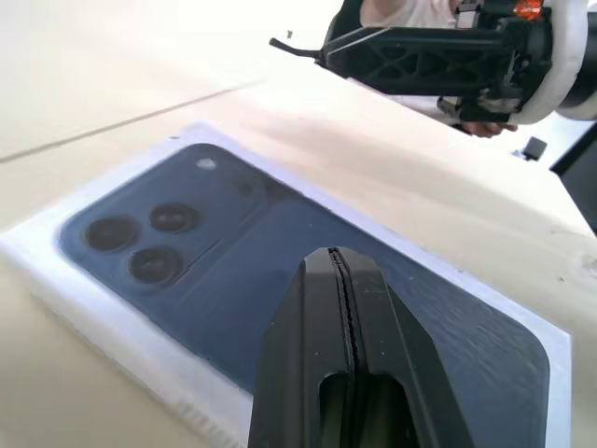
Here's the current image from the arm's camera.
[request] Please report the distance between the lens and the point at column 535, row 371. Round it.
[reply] About 12 centimetres.
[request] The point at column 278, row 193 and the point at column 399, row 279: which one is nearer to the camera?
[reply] The point at column 399, row 279 is the nearer one.
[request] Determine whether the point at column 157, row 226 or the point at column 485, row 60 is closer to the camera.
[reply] The closer one is the point at column 157, row 226.
